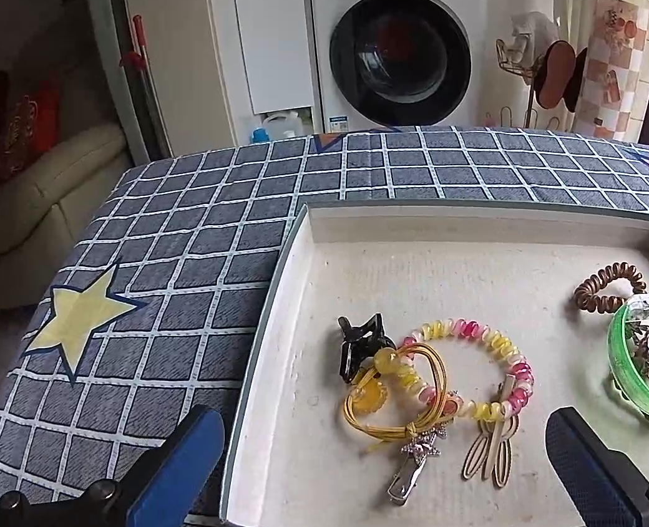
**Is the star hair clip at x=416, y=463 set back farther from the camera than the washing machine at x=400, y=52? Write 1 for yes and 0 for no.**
0

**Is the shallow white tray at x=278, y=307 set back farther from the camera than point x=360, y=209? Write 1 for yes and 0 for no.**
0

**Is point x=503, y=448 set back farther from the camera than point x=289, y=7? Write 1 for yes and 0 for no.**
0

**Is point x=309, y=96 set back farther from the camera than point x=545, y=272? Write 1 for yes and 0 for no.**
1

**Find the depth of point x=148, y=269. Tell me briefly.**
About 0.300 meters.

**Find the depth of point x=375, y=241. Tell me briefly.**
Roughly 0.275 meters.

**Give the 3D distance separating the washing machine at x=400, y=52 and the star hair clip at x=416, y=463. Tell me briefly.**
approx 1.256 meters

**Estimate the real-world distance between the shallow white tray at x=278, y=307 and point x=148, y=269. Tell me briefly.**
~0.153 meters

